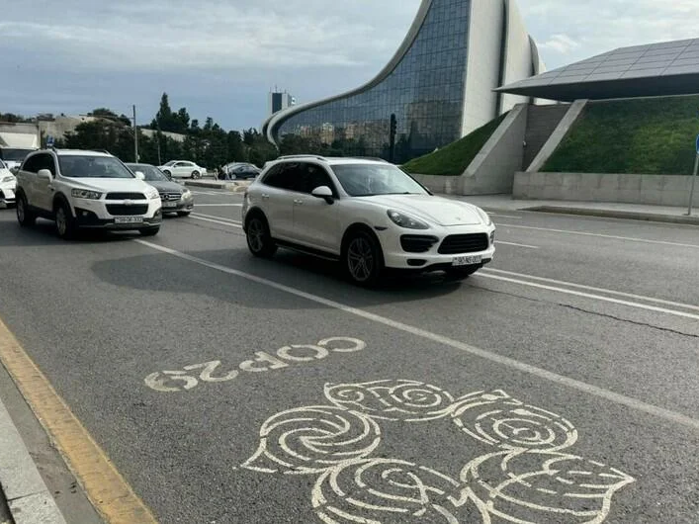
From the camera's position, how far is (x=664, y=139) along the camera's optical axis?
25.3m

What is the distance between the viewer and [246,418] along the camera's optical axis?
371cm

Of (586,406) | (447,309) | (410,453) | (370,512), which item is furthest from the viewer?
(447,309)

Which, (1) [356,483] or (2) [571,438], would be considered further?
(2) [571,438]

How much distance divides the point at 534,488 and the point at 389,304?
3.98 meters

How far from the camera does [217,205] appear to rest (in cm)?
2171

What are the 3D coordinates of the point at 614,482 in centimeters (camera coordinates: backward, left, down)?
(-300, -134, 112)

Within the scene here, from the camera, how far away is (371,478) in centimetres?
301

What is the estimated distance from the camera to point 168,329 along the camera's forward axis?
5627mm

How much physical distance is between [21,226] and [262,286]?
8.56m

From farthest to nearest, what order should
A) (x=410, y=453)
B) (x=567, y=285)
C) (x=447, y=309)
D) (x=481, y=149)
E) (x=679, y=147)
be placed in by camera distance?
(x=481, y=149) → (x=679, y=147) → (x=567, y=285) → (x=447, y=309) → (x=410, y=453)

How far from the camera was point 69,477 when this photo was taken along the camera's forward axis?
2991 millimetres

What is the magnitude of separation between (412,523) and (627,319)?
451 centimetres

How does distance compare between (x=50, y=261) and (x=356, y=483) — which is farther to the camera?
(x=50, y=261)

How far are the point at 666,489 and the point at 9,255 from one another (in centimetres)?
986

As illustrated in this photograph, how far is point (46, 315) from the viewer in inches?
241

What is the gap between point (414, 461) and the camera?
3.19m

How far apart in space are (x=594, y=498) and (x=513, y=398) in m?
1.22

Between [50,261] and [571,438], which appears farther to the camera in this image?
[50,261]

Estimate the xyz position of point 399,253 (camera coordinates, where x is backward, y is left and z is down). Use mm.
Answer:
(-7215, -615, -103)

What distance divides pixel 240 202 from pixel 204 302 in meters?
17.4

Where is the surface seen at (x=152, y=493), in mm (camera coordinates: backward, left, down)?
(-2886, 961, 1132)

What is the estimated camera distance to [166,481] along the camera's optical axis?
3.00 metres
